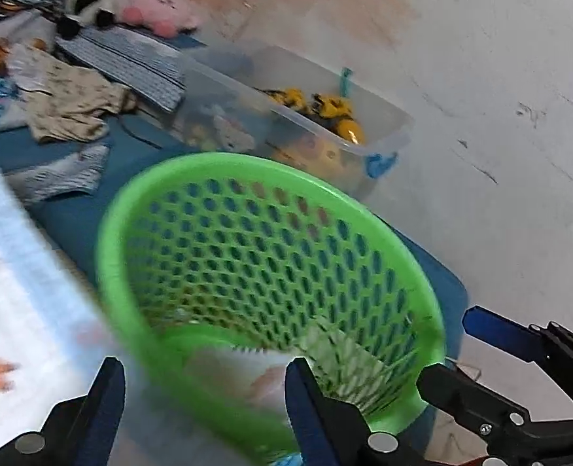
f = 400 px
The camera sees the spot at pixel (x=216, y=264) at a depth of 43 centimetres.
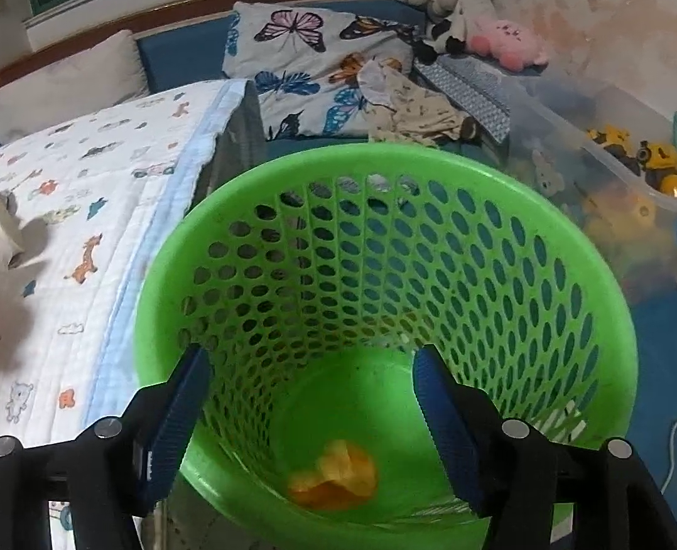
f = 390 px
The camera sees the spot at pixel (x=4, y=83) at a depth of 107 centimetres.
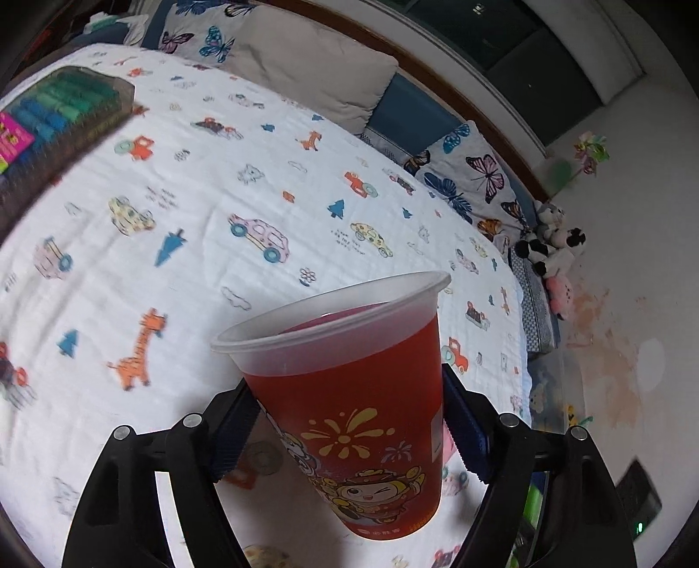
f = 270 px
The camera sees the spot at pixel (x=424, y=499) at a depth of 8 centimetres.
